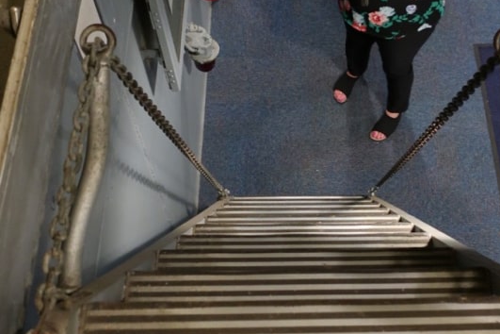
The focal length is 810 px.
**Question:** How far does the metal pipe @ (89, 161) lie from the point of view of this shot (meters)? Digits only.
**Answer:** 1.281

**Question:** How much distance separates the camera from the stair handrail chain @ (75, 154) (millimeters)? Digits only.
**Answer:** 1213

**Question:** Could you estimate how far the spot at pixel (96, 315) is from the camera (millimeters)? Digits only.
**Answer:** 1169

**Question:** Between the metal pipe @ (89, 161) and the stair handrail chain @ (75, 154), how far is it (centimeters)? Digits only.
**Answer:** 6.9

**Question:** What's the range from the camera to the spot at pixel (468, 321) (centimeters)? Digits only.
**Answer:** 119.2

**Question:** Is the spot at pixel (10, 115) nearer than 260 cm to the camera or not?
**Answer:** Yes.

